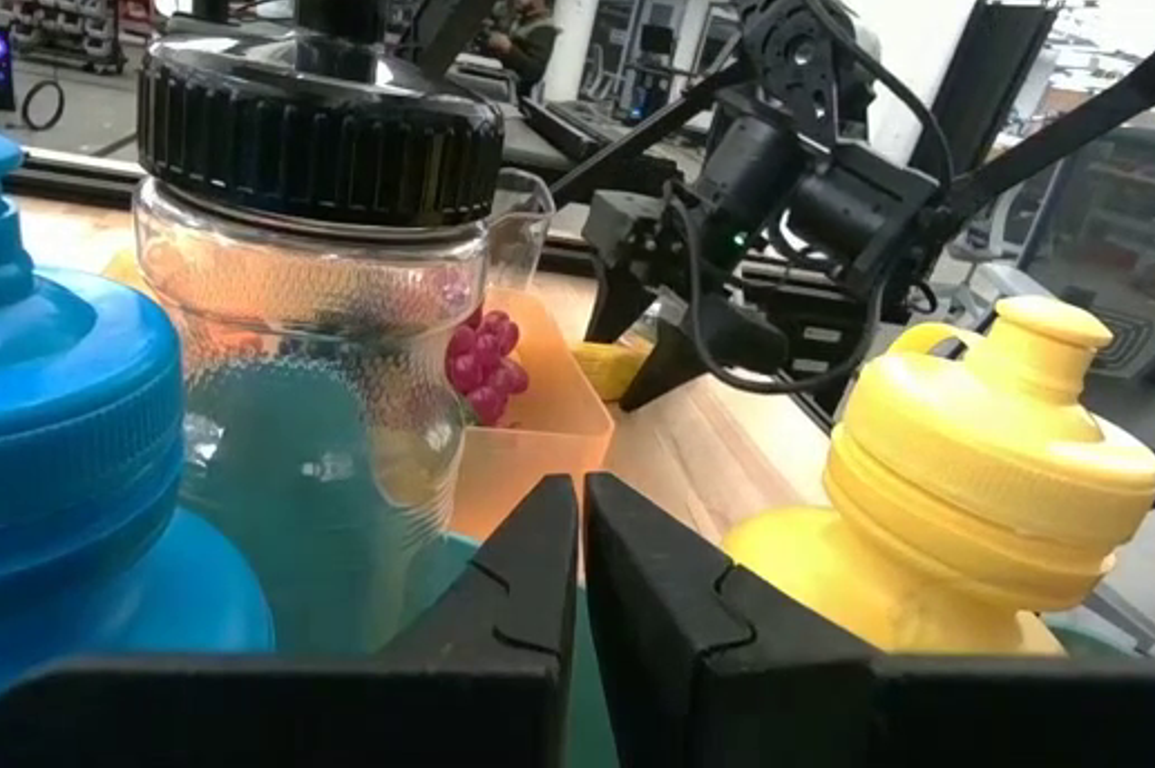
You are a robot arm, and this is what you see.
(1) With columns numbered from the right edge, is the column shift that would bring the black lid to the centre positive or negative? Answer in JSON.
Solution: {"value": "negative"}
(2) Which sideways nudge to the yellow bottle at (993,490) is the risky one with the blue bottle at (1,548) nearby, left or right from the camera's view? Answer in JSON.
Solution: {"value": "left"}
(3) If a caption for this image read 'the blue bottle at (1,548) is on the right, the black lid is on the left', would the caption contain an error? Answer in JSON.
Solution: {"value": "yes"}
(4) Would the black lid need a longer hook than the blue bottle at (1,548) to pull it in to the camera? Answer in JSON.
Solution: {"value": "yes"}
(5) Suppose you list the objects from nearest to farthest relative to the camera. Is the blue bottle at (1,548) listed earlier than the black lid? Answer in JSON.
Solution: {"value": "yes"}
